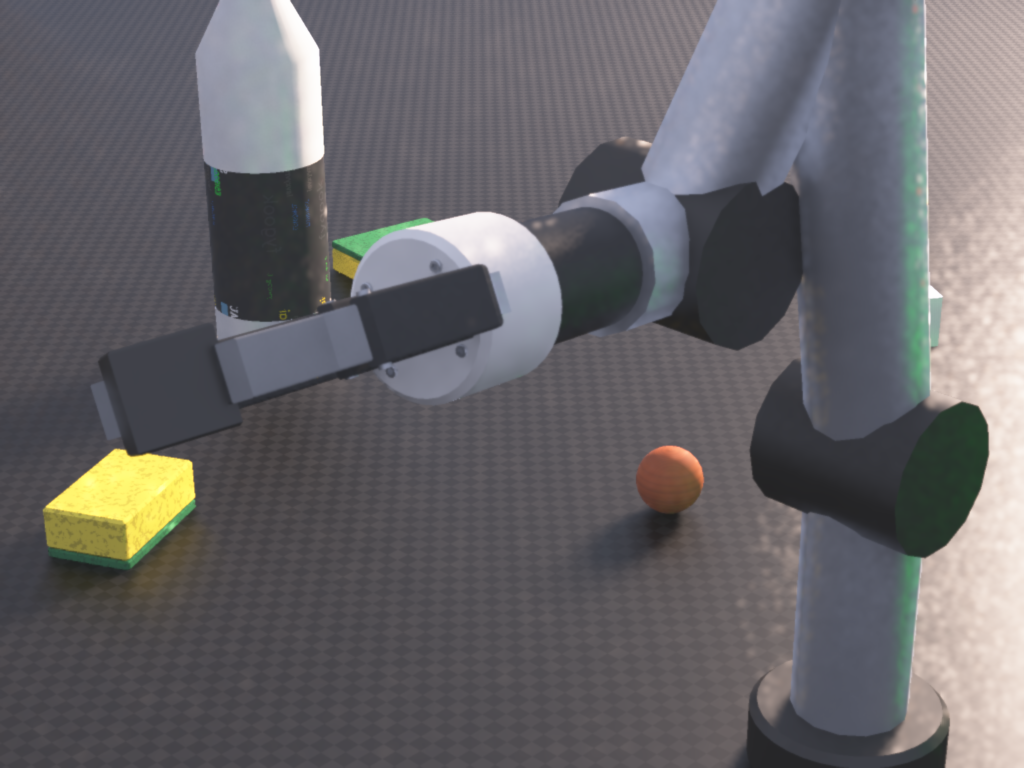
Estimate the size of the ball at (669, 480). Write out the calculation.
Actual span ≈ 4.2 cm
Edge pixels: (669, 446), (669, 513)
Span in the image = 513 - 446 = 67 px
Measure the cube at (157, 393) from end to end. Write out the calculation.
Actual span ≈ 3.5 cm
Edge pixels: (112, 407), (218, 375)
Span in the image = √((218 - 112)² + (407 - 375)²) = 111 px
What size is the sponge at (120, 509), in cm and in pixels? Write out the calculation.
Actual span ≈ 9.9 cm
Edge pixels: (62, 558), (181, 459)
Span in the image = √((181 - 62)² + (558 - 459)²) = 155 px
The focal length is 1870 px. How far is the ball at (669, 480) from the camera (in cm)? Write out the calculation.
Depth = focal length · actual span / span in the image = 1870 · 4.2 / 67 = 117.2 cm
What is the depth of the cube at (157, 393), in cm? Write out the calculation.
Depth = focal length · actual span / span in the image = 1870 · 3.5 / 111 = 59.0 cm
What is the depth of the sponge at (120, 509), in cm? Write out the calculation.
Depth = focal length · actual span / span in the image = 1870 · 9.9 / 155 = 119.4 cm
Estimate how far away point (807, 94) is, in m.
0.76
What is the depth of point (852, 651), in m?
0.90
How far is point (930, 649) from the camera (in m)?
1.05
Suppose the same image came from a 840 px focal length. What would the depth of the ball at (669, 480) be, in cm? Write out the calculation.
Depth = focal length · actual span / span in the image = 840 · 4.2 / 67 = 52.7 cm
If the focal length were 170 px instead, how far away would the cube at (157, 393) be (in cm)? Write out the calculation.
Depth = focal length · actual span / span in the image = 170 · 3.5 / 111 = 5.4 cm
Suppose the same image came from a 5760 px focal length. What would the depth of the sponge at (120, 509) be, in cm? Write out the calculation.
Depth = focal length · actual span / span in the image = 5760 · 9.9 / 155 = 367.9 cm
